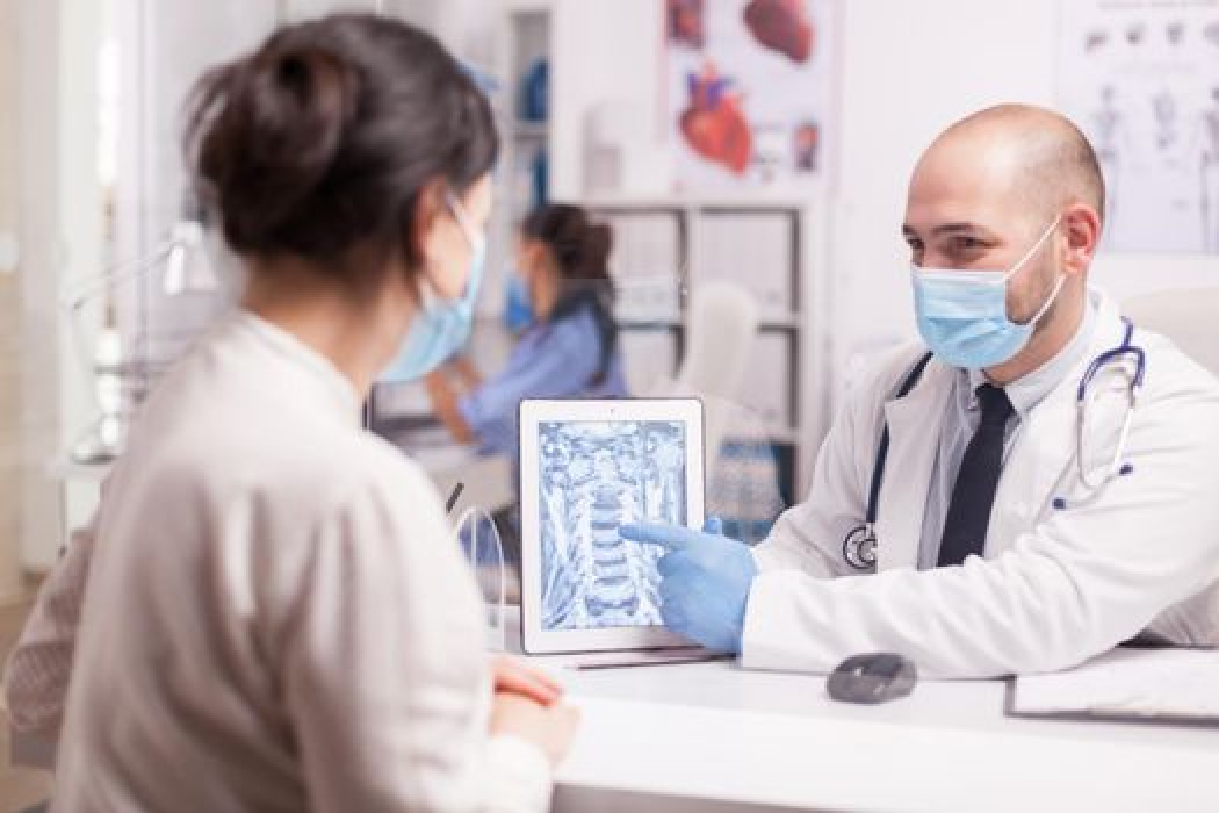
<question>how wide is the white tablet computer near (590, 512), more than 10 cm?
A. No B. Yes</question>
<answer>B. Yes</answer>
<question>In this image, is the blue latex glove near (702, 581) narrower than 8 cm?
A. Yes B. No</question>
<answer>B. No</answer>
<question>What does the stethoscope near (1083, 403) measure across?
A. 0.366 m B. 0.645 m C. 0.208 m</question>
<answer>C. 0.208 m</answer>
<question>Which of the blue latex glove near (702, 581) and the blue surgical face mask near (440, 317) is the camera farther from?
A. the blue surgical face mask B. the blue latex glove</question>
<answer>B. the blue latex glove</answer>
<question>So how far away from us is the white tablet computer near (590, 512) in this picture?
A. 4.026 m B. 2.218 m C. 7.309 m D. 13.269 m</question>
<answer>B. 2.218 m</answer>
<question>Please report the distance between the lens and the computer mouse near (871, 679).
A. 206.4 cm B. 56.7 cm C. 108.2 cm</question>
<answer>A. 206.4 cm</answer>
